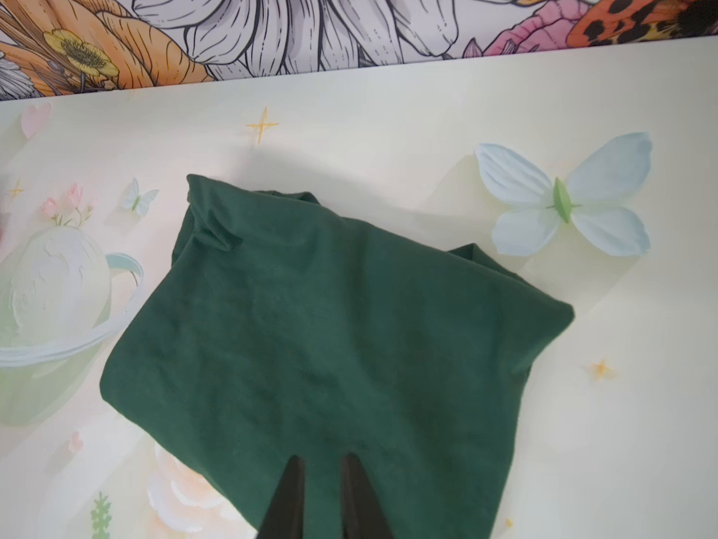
Where along the depth axis is the surface at x=376, y=365, counting from the camera? Answer in millimetres.
~223 millimeters

Between the surface at x=683, y=439 and the surface at x=609, y=139, which is nearer the lens?
the surface at x=683, y=439

the depth at the surface at x=227, y=499? Answer in millimetres.
~224 millimeters

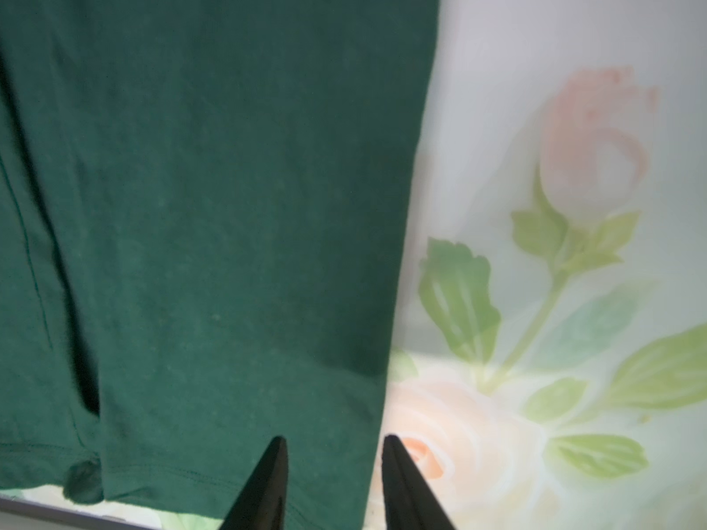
Where along the depth axis is the surface at x=453, y=312, counting from the camera? Answer in millimetres.
~123 millimeters

Between the surface at x=457, y=411 and the surface at x=653, y=270, which is nearer the lens?
the surface at x=653, y=270

the depth at the surface at x=336, y=267? Answer in millimetres.
~120 millimeters

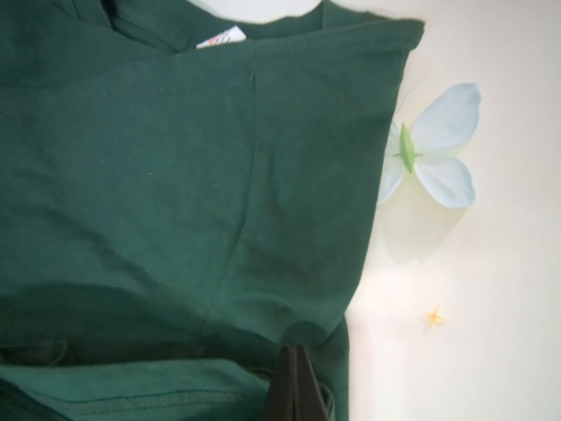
Where along the depth axis is the surface at x=324, y=149, counting from the camera? Answer in millimetres.
~157 millimeters

the depth at the surface at x=489, y=374? Answer in millimetres.
~147 millimeters

